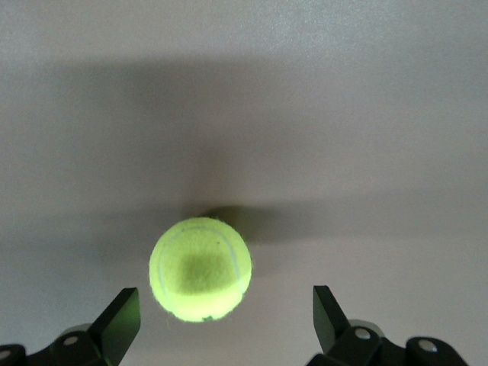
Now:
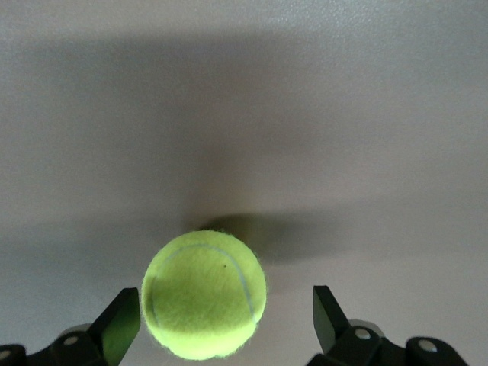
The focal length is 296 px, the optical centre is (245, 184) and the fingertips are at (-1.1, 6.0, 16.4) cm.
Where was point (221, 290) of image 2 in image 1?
[215, 261]
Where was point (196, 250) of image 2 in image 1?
[195, 230]
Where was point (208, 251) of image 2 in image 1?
[205, 231]
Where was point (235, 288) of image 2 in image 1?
[227, 260]
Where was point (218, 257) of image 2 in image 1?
[213, 236]
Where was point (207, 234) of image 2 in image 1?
[204, 220]
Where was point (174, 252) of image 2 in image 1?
[178, 232]
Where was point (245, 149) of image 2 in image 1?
[240, 152]
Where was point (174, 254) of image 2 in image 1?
[177, 233]
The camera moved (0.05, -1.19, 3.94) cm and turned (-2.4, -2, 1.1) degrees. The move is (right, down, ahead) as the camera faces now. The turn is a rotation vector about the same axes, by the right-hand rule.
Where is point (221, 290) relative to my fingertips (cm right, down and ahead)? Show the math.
In image 1: (215, 261)
Lens distortion: small
Corrected for the turn = (215, 261) rotated by (2.4, 2, -1.1) degrees = (227, 248)
Parallax in y = 248 - 290 = -42 px
Pixels from centre = 248 - 184 = 64 px
Depth = (focal length * move down - pixels from centre * move ahead) / parallax = (296 * (-1.19) - 64 * 3.94) / (-42) = (-352.24 - 252.16) / (-42) = -604.4 / (-42) = 14.4 cm
Right of the camera = (x - centre x) * depth / focal length = (221 - 245) * 14.4 / 296 = -1.2 cm
Down from the camera = (y - centre y) * depth / focal length = (290 - 184) * 14.4 / 296 = 5.2 cm
Offset = (right, down, depth) - fingertips = (-1.2, 5.2, 14.4) - (-1.1, 6.0, 16.4) = (-0.1, -0.8, -2.0) cm
Would the fingertips close on that exact spot? yes
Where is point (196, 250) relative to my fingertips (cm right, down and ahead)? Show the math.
In image 1: (195, 230)
Lens distortion: small
Corrected for the turn = (195, 230) rotated by (2.4, 2, -1.1) degrees = (207, 218)
Parallax in y = 218 - 250 = -32 px
Pixels from centre = 218 - 184 = 34 px
Depth = (focal length * move down - pixels from centre * move ahead) / parallax = (296 * (-1.19) - 34 * 3.94) / (-32) = (-352.24 - 133.96) / (-32) = -486.2 / (-32) = 15.2 cm
Right of the camera = (x - centre x) * depth / focal length = (196 - 245) * 15.2 / 296 = -2.5 cm
Down from the camera = (y - centre y) * depth / focal length = (250 - 184) * 15.2 / 296 = 3.4 cm
Offset = (right, down, depth) - fingertips = (-2.5, 3.4, 15.2) - (-1.1, 6.0, 16.4) = (-1.4, -2.6, -1.2) cm
Would the fingertips close on that exact spot? no
